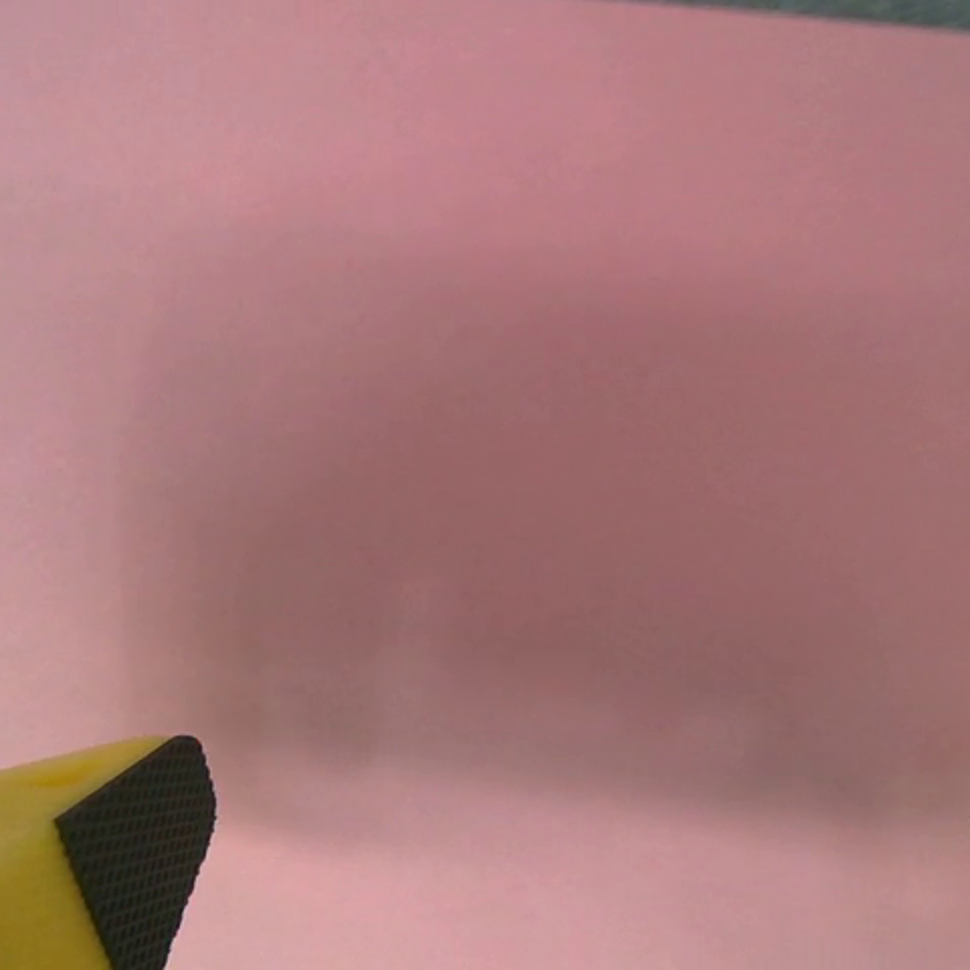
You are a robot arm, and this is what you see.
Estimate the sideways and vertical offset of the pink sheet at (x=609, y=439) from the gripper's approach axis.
0.2 centimetres right, then 3.2 centimetres up
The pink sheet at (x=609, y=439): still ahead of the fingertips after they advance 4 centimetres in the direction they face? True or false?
false
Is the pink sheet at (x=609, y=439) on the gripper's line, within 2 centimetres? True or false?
false
